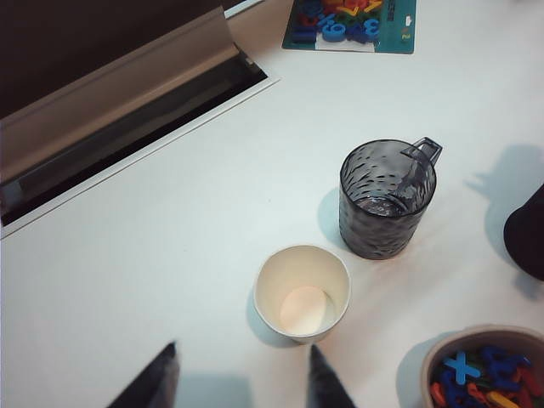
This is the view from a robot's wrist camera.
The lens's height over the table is 14.7 in.
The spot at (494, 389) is 1.2 in above the table.
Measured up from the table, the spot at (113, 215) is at 0.0 in.
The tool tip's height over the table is 10.7 in.
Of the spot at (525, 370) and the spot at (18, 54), the spot at (18, 54) is higher.
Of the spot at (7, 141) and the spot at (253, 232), the spot at (253, 232) is lower.
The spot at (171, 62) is 0.8 in above the table.
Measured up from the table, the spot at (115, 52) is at 1.8 in.
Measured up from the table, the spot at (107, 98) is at 0.7 in.
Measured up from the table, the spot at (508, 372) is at 1.2 in.
